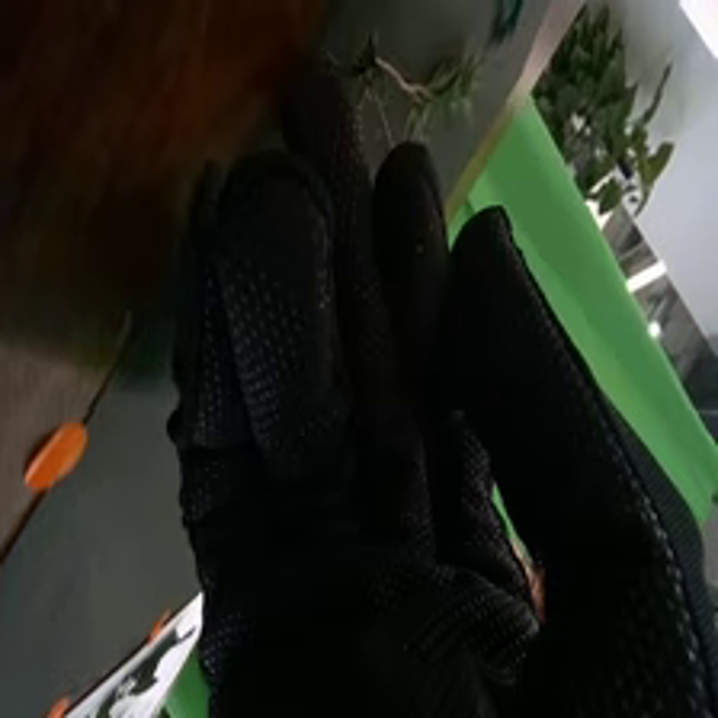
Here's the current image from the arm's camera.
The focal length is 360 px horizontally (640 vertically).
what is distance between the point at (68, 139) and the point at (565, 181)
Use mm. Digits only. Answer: 1420
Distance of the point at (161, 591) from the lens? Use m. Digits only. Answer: 0.226
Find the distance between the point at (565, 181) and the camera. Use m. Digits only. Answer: 1.229
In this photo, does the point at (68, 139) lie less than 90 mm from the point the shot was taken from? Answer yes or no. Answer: yes
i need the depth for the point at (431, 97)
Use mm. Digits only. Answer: 176
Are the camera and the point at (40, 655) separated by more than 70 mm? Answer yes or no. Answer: yes
